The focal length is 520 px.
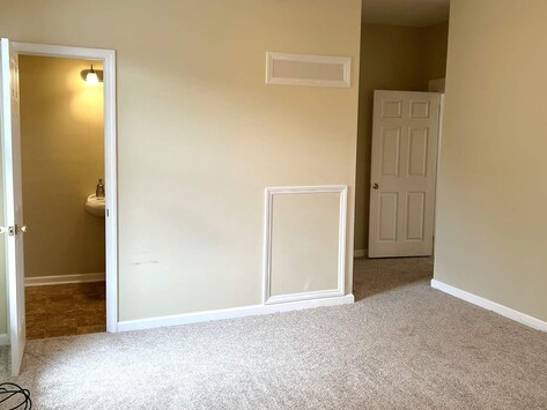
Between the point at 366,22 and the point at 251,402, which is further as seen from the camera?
the point at 366,22

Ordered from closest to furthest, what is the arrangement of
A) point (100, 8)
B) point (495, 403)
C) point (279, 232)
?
point (495, 403), point (100, 8), point (279, 232)

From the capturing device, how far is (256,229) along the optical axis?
4.22 meters

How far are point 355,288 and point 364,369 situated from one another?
1.76 metres

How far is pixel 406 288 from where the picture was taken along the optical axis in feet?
16.4

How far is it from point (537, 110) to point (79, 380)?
370 cm

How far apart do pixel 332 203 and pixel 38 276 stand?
114 inches

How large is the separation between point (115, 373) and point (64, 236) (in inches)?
87.9

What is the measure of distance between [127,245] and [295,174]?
143 centimetres

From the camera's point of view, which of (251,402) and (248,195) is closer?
(251,402)

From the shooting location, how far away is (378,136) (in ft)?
19.7

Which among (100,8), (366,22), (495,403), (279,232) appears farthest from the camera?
(366,22)

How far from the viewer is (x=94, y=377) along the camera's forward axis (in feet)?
10.5

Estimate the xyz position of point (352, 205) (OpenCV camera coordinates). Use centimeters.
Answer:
(69, 0, 452)

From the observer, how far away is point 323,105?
4299 mm

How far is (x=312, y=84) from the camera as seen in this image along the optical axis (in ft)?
13.9

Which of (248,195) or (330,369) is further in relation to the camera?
(248,195)

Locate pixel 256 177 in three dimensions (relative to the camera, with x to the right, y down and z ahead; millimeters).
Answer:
(-137, -225, 4167)

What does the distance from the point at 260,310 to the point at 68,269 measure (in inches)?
81.8

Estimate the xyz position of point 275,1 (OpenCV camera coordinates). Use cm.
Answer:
(2, -162, 406)

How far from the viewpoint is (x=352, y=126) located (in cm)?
443

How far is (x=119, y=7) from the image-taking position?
12.0 ft

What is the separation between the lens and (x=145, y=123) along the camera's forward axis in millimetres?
3796
